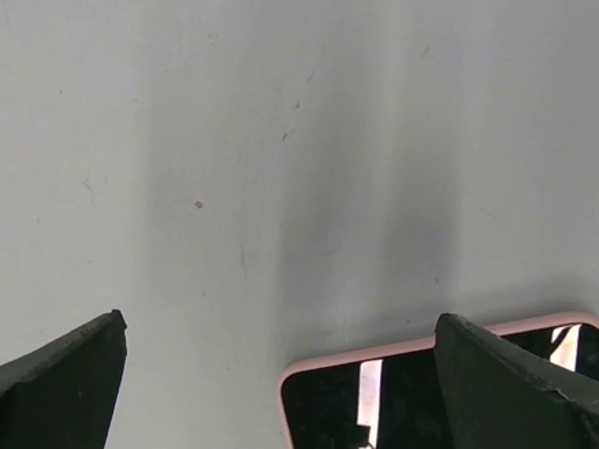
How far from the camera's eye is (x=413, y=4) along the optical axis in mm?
260

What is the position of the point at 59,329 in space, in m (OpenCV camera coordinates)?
(-0.141, 0.061, 0.305)

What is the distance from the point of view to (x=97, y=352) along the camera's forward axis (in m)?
0.126

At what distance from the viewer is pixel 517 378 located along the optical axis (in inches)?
3.76

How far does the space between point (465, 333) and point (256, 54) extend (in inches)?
7.87

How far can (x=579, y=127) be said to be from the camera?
24.0cm

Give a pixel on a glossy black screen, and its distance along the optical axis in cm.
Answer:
(375, 441), 24.9 cm

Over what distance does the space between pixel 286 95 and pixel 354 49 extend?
3.9 centimetres

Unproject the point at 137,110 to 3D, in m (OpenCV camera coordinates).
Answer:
(-0.089, -0.062, 0.295)

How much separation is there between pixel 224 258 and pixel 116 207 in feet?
0.231

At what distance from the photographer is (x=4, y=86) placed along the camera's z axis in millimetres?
318

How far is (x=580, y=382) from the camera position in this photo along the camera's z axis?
0.304 ft

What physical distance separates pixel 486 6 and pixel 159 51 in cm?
16.5

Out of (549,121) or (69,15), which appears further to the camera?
(69,15)

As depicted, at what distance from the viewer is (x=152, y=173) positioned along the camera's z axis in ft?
0.956

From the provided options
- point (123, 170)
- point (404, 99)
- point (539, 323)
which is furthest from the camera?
point (123, 170)

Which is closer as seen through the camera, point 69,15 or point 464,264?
point 464,264

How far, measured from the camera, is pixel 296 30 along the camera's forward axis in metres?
0.274
